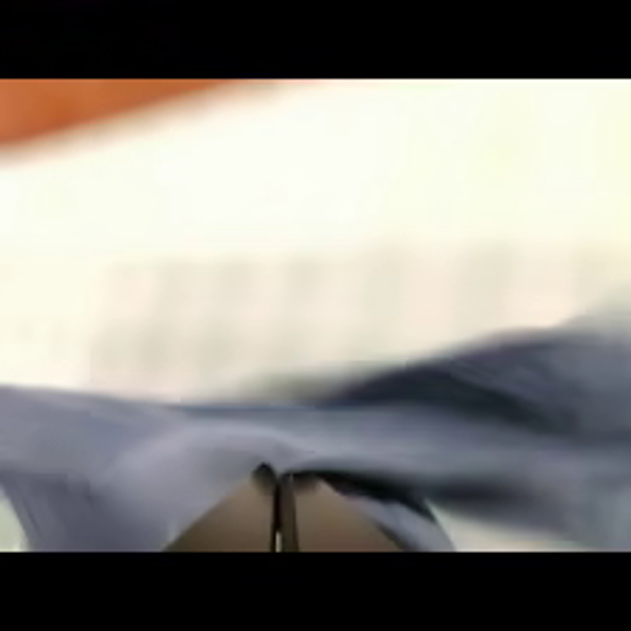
The distance from the camera to the surface at (x=330, y=516) is 0.149 metres.
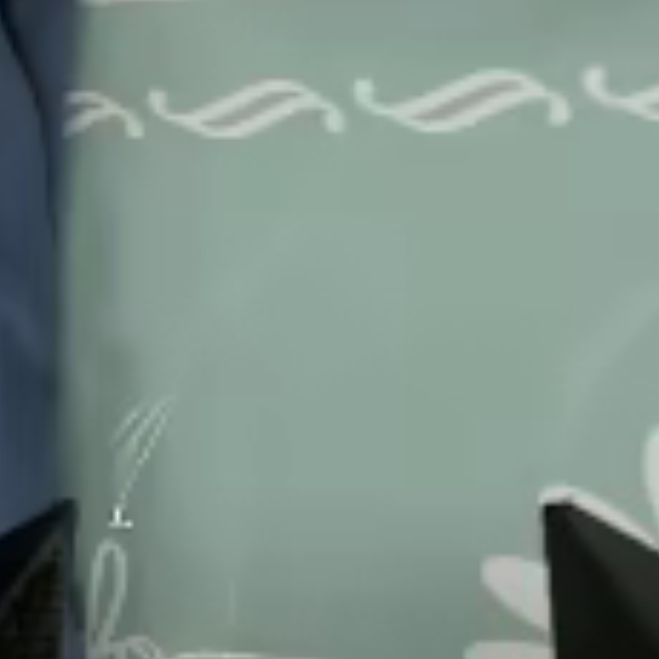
The distance from the camera to the surface at (x=633, y=409) is 0.229 metres.
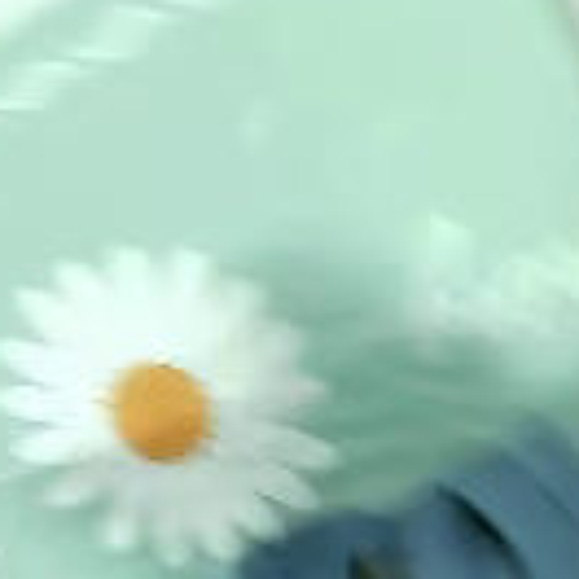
The distance from the camera to the surface at (x=458, y=388) is 0.378 metres.
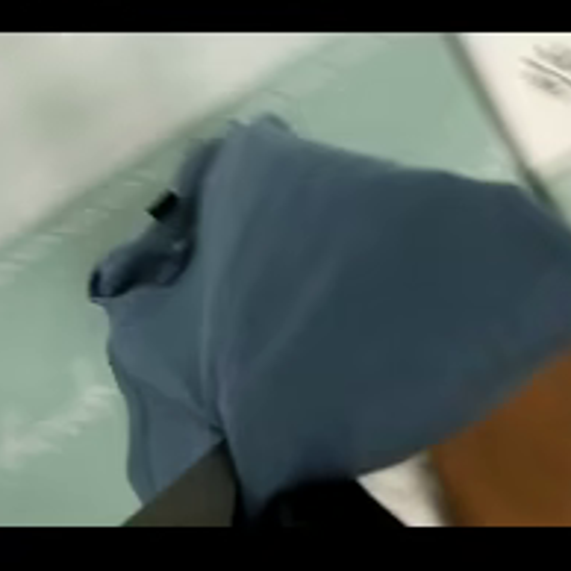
The distance from the camera to the surface at (x=36, y=434) is 0.485 metres.
